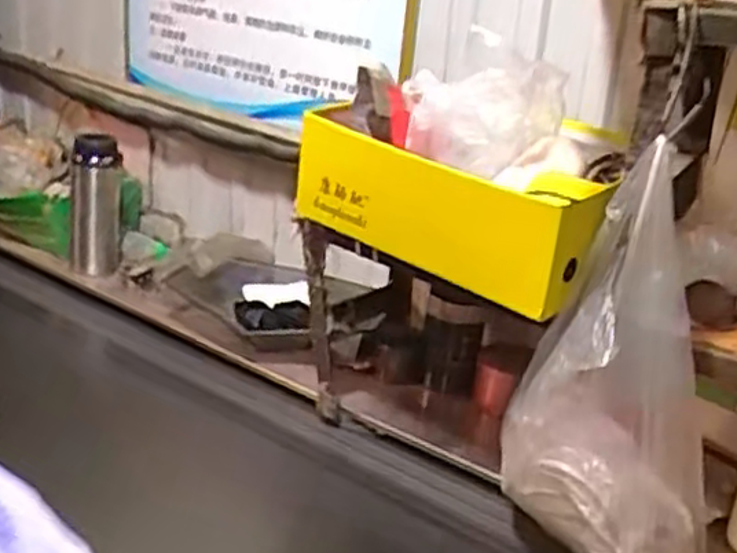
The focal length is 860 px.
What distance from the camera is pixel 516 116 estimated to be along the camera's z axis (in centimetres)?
89.8

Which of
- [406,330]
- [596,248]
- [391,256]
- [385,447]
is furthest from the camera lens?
[406,330]

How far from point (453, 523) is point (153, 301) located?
618mm

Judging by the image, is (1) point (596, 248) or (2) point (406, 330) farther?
(2) point (406, 330)

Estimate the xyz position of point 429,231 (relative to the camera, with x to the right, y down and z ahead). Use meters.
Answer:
(0.063, -0.046, 0.883)

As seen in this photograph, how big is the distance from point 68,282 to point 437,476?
737 mm

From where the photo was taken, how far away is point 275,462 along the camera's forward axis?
1031 millimetres

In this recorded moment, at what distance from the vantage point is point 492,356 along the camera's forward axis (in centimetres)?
123.2

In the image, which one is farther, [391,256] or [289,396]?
[289,396]

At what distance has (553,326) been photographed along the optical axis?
2.769 ft

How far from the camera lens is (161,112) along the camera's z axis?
4.825 ft

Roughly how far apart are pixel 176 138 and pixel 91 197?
174mm

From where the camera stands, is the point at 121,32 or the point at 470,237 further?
the point at 121,32

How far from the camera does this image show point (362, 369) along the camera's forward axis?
1214mm

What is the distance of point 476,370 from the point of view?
1.19 meters

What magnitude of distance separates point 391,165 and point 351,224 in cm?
10.7

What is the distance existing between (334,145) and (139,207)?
0.70m

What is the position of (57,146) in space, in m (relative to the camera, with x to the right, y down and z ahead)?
(-0.557, -0.232, 1.550)

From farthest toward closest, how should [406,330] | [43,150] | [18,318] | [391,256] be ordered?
[43,150] → [18,318] → [406,330] → [391,256]

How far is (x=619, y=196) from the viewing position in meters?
0.78

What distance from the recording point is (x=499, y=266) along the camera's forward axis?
2.888ft

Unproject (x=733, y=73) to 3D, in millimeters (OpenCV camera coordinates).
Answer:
(415, -230, 972)

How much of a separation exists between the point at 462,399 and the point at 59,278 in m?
0.71
